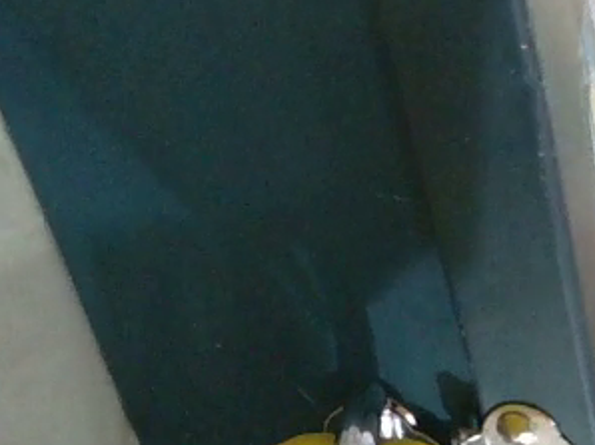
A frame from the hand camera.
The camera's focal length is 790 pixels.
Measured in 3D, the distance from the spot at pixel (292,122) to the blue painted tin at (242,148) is 0.8 centimeters.
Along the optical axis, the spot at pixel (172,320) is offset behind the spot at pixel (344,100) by 2.3 centimeters.
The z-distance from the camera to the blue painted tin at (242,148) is 10.2 centimeters.
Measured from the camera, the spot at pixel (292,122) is 9.8 centimeters away.
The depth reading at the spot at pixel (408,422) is 10.4 centimeters.
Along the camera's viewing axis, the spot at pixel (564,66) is 9.7 centimeters out.
